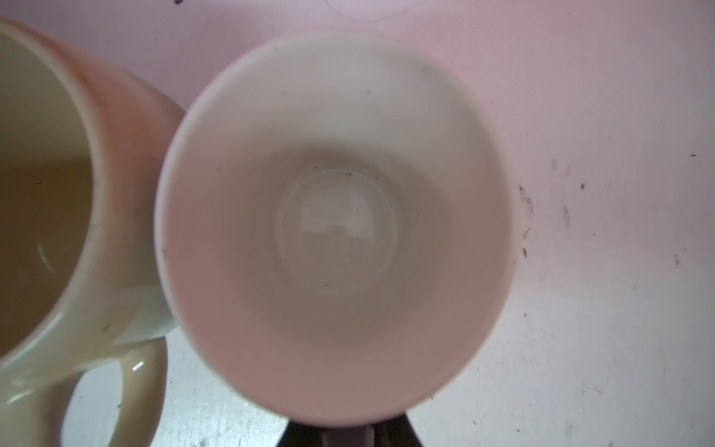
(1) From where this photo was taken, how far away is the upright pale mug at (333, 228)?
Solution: It's roughly 137 millimeters from the lens.
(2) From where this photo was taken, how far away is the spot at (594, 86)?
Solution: It's roughly 162 millimeters from the lens.
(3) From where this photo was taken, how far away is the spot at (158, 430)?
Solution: It's roughly 137 millimeters from the lens.
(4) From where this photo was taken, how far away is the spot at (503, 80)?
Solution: It's roughly 159 millimeters from the lens.
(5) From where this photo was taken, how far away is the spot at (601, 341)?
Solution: It's roughly 151 millimeters from the lens.
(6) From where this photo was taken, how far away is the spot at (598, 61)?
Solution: It's roughly 163 millimeters from the lens.
